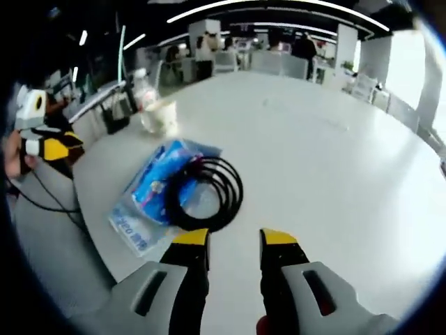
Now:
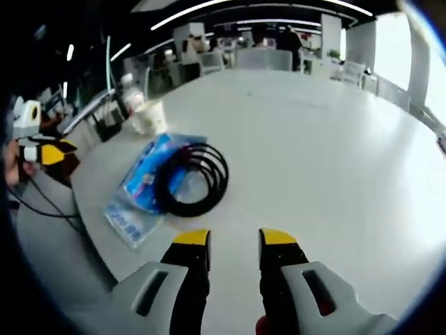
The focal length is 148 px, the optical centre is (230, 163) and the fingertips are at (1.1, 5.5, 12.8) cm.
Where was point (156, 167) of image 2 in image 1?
[166, 176]
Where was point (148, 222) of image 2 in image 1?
[156, 232]
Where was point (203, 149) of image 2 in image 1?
[216, 162]
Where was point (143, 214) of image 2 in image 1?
[151, 224]
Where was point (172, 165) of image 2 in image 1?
[184, 175]
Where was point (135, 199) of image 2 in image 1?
[143, 208]
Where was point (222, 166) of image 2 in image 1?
[235, 182]
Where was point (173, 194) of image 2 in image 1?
[183, 206]
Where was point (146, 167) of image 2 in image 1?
[156, 174]
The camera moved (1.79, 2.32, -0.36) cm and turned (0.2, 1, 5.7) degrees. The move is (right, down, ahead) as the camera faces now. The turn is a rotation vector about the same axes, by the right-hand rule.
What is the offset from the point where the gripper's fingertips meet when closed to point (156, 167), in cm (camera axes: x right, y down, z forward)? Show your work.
Same point in image 1: (166, 176)
Lens distortion: small
Without the rotation = (166, 176) rotated by (-0.2, -1, -5.7) degrees = (165, 183)
Shift in y = 183 - 167 = 16 px
Pixels from centre = 183 - 163 = 20 px
Depth = (focal length × move down - pixels from centre × move ahead) / shift = (148 × 2.32 - 20 × (-0.36)) / 16 = (343.36 - (-7.2)) / 16 = 350.56 / 16 = 21.9 cm
Right of the camera ≈ -12.0 cm
Down from the camera ≈ 0.7 cm
Offset = (right, down, depth) - fingertips = (-12.0, 0.7, 21.9) - (1.1, 5.5, 12.8) = (-13.1, -4.8, 9.1) cm
Between the fingers? no
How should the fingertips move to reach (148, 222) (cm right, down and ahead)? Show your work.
Same point in image 1: (156, 232)
Lens distortion: too large to triangulate
Estimated depth ≈ 16.4 cm
Right of the camera ≈ -10.8 cm
Down from the camera ≈ 7.9 cm
Offset = (right, down, depth) - fingertips = (-10.8, 7.9, 16.4) - (1.1, 5.5, 12.8) = (-11.9, 2.4, 3.6) cm
Between the fingers? no
